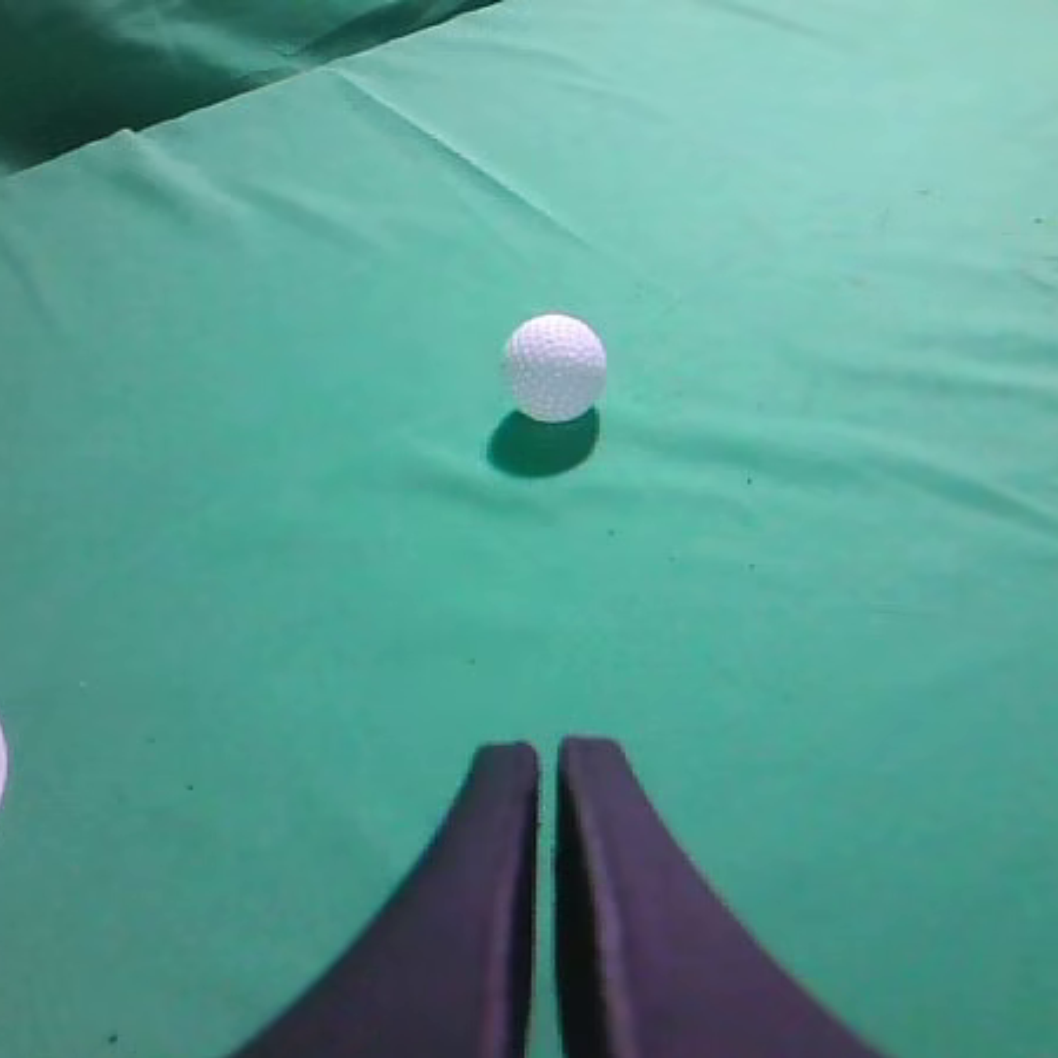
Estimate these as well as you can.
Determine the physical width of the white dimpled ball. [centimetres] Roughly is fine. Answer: ~4 centimeters.
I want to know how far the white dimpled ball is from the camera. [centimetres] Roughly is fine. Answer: ~41 centimeters.
